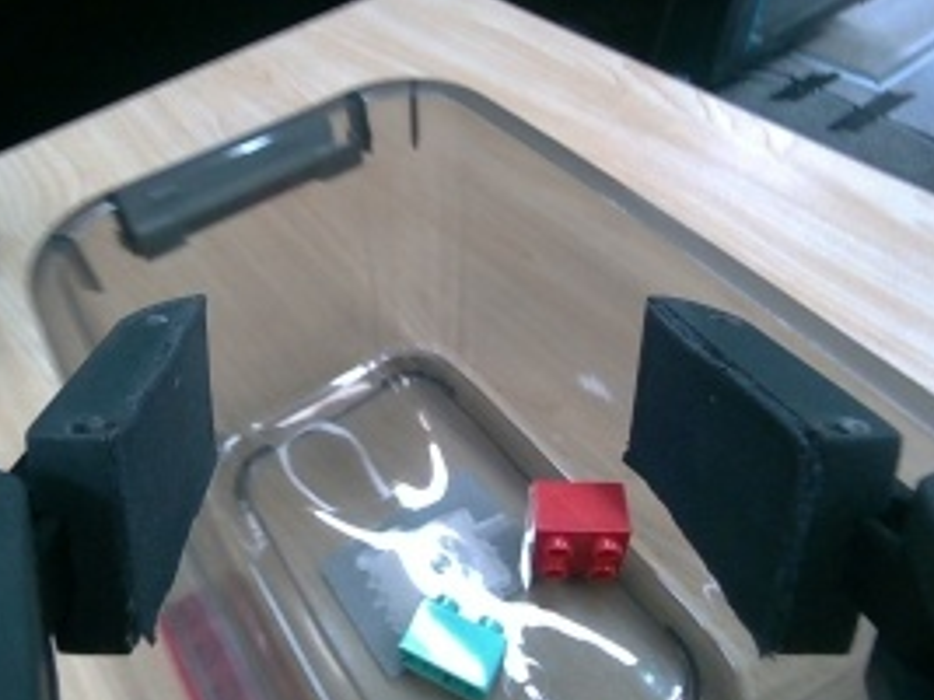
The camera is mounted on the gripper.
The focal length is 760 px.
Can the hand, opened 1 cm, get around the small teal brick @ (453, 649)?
no
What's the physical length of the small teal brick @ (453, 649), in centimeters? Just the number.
3.1
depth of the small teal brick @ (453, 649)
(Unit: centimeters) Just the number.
24.6
